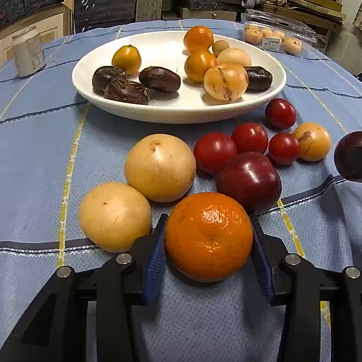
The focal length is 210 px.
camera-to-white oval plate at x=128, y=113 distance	0.153m.
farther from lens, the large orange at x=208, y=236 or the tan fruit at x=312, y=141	The tan fruit.
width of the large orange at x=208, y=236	0.043m.
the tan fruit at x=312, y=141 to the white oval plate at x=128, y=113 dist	0.154m.
